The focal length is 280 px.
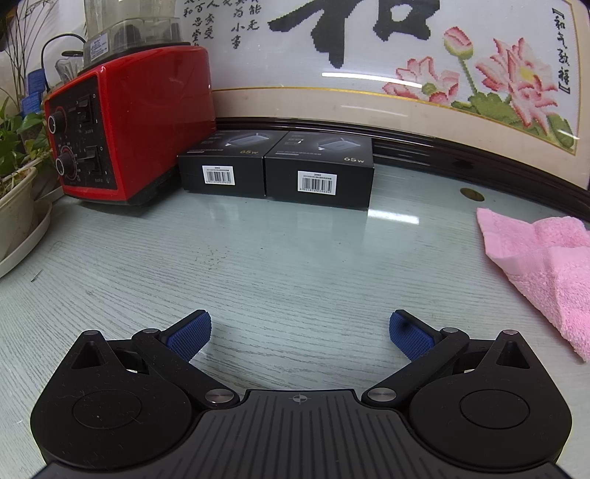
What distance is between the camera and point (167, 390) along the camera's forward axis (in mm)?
57

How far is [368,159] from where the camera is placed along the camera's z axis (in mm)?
251

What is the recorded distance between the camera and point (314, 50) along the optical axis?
31.7 cm

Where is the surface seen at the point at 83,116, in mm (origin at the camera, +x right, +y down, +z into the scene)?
(-217, -133, 185)

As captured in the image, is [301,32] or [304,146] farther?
[301,32]

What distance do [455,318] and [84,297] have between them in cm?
28.5

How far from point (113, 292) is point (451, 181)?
0.41m

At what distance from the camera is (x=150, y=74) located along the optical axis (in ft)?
0.67

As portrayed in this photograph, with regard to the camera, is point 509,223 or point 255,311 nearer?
point 255,311

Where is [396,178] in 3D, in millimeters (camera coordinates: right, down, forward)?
(122, -90, 331)

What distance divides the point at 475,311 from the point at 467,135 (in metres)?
0.27

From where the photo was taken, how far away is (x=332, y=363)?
145 millimetres

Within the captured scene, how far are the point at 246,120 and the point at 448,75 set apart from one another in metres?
0.30

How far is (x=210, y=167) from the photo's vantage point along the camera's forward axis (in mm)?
272

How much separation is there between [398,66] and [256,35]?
0.22m

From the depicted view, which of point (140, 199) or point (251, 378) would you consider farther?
point (140, 199)

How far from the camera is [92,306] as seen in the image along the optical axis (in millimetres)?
168

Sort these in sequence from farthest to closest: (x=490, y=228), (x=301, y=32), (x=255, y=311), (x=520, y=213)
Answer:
1. (x=301, y=32)
2. (x=520, y=213)
3. (x=490, y=228)
4. (x=255, y=311)

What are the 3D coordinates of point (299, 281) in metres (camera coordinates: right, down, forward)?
(-0.001, 0.023, 0.194)

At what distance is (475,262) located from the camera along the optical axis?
0.21 m

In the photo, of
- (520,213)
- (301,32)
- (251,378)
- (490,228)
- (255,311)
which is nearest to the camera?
(251,378)

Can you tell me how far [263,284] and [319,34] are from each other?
1.156ft

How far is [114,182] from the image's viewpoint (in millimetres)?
224
